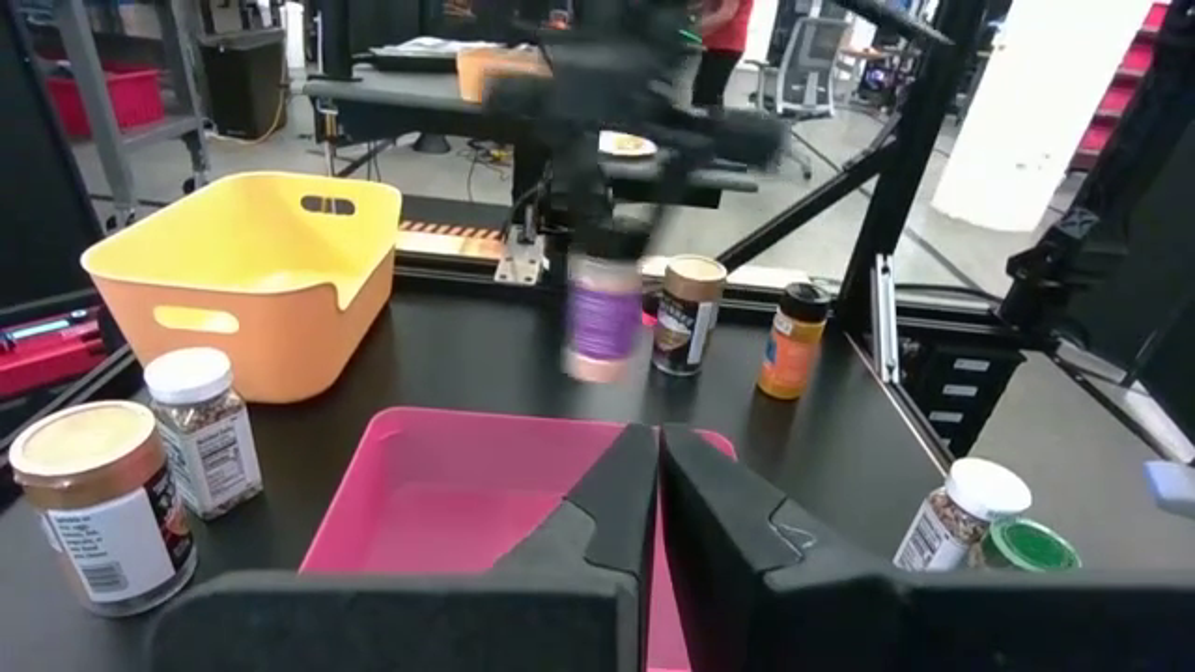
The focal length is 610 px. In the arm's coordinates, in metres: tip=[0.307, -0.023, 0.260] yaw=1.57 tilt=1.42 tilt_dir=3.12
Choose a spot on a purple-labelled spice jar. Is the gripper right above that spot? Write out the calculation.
Purple-labelled spice jar: pixel (602, 320)
Going straight down, the gripper lands: below the picture
Offset right in the picture ≈ 0.001 m
Offset up in the picture ≈ 0.271 m
Picture right, in the arm's axes = (cos(yaw), sin(yaw)) = (cos(1.57), sin(1.57)) = (0.001, 1.000)
Picture up, in the arm's axes = (-sin(yaw), cos(yaw)) = (-1.000, 0.001)
Move = offset right × picture right + offset up × picture up = 0.001 × (0.001, 1.000) + 0.271 × (-1.000, 0.001) = (-0.271, 0.001) m
Target = tip + move = (0.307, -0.023) + (-0.271, 0.001) = (0.036, -0.022) m
Distance to move = √((-0.271)² + 0.001²) = 0.271 m
Lined up (within 0.02 m)? 0.271 ≥ 0.02, so no
